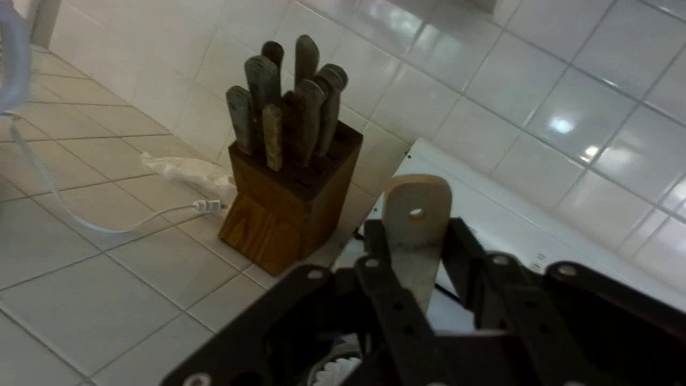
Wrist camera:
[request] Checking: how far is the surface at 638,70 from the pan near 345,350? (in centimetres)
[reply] It comes to 56.7 centimetres.
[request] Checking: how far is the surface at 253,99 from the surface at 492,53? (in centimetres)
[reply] It comes to 41.1 centimetres.
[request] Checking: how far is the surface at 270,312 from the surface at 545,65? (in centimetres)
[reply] It comes to 62.3 centimetres.
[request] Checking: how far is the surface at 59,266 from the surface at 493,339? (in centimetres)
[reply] It comes to 41.6 centimetres.
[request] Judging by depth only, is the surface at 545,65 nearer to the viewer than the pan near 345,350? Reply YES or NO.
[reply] NO
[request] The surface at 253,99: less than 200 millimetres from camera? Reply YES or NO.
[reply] NO
